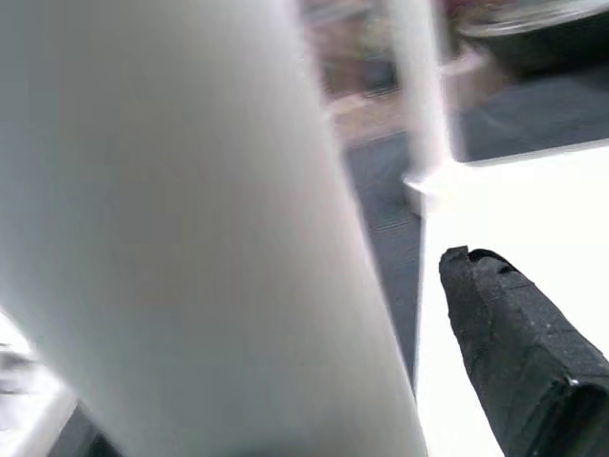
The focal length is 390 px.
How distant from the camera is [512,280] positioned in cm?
7.7

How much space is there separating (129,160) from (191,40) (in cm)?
1.5

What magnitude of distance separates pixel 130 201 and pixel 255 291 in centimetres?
1.9

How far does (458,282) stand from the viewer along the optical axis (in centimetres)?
8.8

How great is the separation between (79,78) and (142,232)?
0.70 inches

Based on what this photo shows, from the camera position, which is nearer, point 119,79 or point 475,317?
point 119,79

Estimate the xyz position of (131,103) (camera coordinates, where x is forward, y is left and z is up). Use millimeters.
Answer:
(42, 19, 14)

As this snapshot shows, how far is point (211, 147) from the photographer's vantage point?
0.151ft

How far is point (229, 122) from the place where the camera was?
46 millimetres

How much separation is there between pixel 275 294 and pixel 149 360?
20 millimetres

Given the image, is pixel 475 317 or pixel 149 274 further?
pixel 475 317

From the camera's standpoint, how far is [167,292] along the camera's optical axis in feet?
0.163

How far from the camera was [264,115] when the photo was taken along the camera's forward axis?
0.155ft

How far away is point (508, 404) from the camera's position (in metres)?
0.069

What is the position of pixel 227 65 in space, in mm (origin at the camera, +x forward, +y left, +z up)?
(44, 9, 19)

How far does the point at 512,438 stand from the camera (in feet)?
0.223

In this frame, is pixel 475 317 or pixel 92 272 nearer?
pixel 92 272

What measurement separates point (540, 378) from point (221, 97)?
0.062 m

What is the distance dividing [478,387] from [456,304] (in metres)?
0.018

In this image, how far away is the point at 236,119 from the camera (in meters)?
0.046

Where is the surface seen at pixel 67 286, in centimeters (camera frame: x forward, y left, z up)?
(5.0, 3.0, -0.7)
